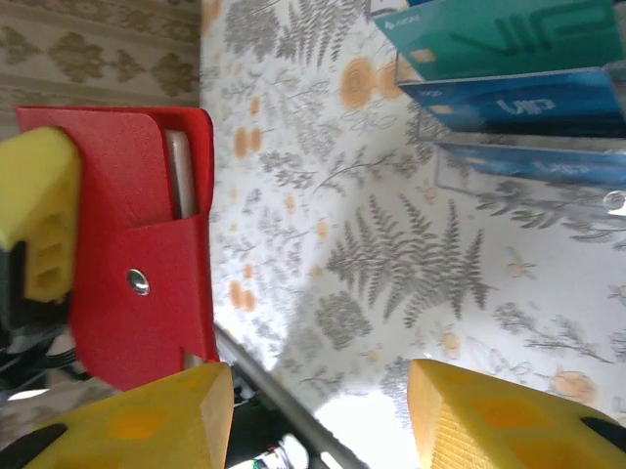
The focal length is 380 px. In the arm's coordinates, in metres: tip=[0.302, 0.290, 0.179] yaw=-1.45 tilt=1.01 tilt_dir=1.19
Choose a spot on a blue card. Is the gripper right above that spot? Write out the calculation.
Blue card: pixel (572, 103)
Spot straight below the gripper: (584, 298)
Gap right in the image ≈ 0.016 m, after correcting for the viewing angle (in raw pixels, the point is left of the landing spot)
Gap up in the image ≈ 0.083 m
Image right, in the arm's axes = (cos(yaw), sin(yaw)) = (cos(-1.45), sin(-1.45)) = (0.121, -0.993)
Image up, in the arm's axes = (-sin(yaw), cos(yaw)) = (0.993, 0.121)
Move = gap right × image right + gap up × image up = 0.016 × (0.121, -0.993) + 0.083 × (0.993, 0.121) = (0.084, -0.006) m
New position = tip + move = (0.302, 0.290) + (0.084, -0.006) = (0.386, 0.284) m
Distance to move = √(0.084² + (-0.006)²) = 0.084 m
Lined up (within 0.02 m)? 0.084 ≥ 0.02, so no
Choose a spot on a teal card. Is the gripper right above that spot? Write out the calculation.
Teal card: pixel (453, 39)
Spot straight below the gripper: (584, 298)
Gap right in the image ≈ -0.018 m
Gap up in the image ≈ 0.113 m
Image right, in the arm's axes = (cos(yaw), sin(yaw)) = (cos(-1.45), sin(-1.45)) = (0.121, -0.993)
Image up, in the arm's axes = (-sin(yaw), cos(yaw)) = (0.993, 0.121)
Move = gap right × image right + gap up × image up = -0.018 × (0.121, -0.993) + 0.113 × (0.993, 0.121) = (0.110, 0.032) m
New position = tip + move = (0.302, 0.290) + (0.110, 0.032) = (0.412, 0.322) m
Distance to move = √(0.110² + 0.032²) = 0.115 m
Lined up (within 0.02 m)? 0.115 ≥ 0.02, so no
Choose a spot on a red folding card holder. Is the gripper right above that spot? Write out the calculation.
Red folding card holder: pixel (133, 337)
Spot straight below the gripper: (584, 298)
Gap right in the image ≈ -0.078 m
Gap up in the image ≈ -0.003 m
Image right, in the arm's axes = (cos(yaw), sin(yaw)) = (cos(-1.45), sin(-1.45)) = (0.121, -0.993)
Image up, in the arm's axes = (-sin(yaw), cos(yaw)) = (0.993, 0.121)
Move = gap right × image right + gap up × image up = -0.078 × (0.121, -0.993) + (-0.003) × (0.993, 0.121) = (-0.012, 0.077) m
New position = tip + move = (0.302, 0.290) + (-0.012, 0.077) = (0.290, 0.367) m
Distance to move = √((-0.012)² + 0.077²) = 0.078 m
Lined up (within 0.02 m)? 0.078 ≥ 0.02, so no
